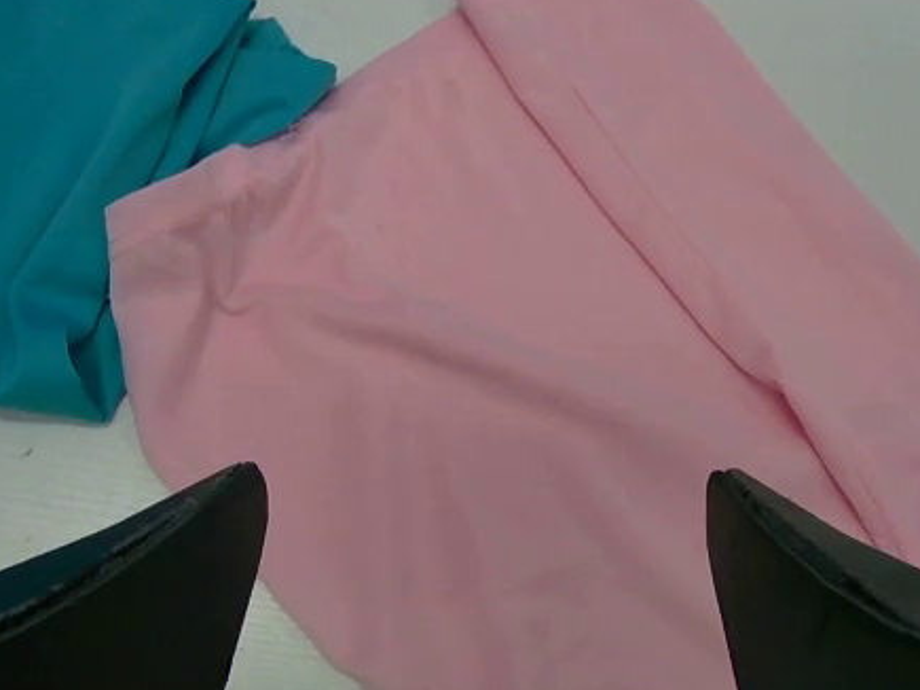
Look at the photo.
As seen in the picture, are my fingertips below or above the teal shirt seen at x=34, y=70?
below

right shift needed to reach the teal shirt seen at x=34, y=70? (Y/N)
N

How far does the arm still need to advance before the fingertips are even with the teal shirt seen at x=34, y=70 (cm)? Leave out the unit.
23.0

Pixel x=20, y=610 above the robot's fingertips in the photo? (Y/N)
N

